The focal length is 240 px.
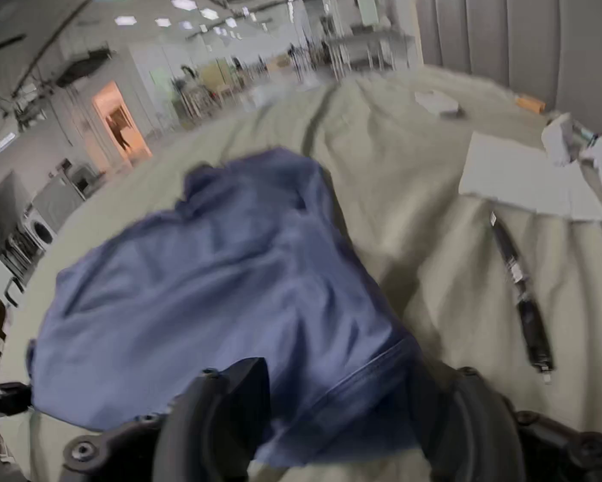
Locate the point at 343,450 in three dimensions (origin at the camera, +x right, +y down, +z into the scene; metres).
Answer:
(0.021, 0.131, 0.113)

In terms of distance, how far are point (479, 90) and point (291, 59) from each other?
23.662 feet

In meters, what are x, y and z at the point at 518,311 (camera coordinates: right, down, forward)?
(0.135, 0.044, 0.106)

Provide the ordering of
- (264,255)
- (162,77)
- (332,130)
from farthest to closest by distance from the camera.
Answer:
(162,77), (332,130), (264,255)

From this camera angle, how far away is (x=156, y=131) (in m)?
5.556

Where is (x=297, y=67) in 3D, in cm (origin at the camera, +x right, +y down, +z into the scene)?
(-28.9, -495.2, 587.8)

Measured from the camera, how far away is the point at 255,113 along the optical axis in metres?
0.699

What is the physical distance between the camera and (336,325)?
158mm

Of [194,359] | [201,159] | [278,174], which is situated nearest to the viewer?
[194,359]

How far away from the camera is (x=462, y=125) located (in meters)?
0.285

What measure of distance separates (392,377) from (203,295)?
7.11 inches

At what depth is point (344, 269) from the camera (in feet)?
0.586

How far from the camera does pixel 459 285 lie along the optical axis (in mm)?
136

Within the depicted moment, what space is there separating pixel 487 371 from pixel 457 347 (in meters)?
0.024

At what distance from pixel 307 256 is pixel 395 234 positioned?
7.7 centimetres

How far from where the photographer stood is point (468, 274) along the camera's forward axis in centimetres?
13.8

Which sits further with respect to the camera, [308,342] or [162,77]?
[162,77]

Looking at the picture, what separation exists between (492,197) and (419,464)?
226 millimetres

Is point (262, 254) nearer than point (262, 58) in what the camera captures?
Yes

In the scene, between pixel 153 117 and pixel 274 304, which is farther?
pixel 153 117

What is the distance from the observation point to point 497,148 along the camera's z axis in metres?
0.224

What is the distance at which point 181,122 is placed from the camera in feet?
17.904

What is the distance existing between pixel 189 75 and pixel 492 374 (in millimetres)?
7201
